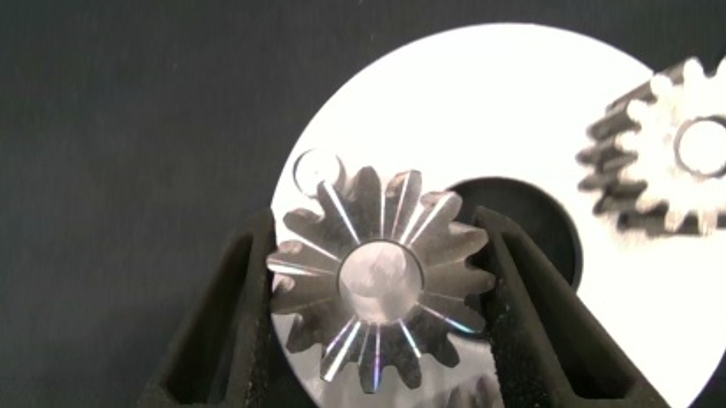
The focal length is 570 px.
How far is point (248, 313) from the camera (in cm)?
9.2
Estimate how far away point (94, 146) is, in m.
0.192
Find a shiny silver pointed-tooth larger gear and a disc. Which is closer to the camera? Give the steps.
Shiny silver pointed-tooth larger gear: pixel (375, 276), depth ≈ 10.4 cm
Disc: pixel (473, 106), depth ≈ 16.3 cm
Depths: 10.4 < 16.3
Closer: shiny silver pointed-tooth larger gear
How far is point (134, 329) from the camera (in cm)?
19.5
